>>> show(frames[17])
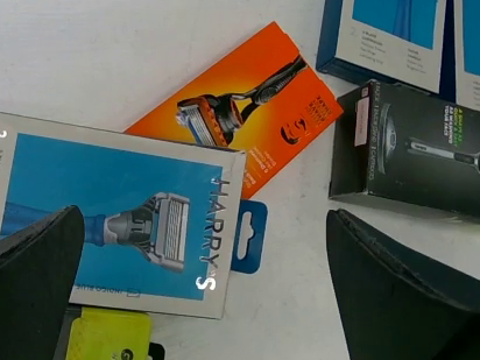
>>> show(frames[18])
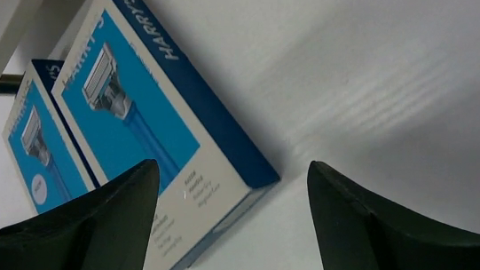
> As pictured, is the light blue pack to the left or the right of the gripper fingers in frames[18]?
left
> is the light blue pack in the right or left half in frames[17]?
right
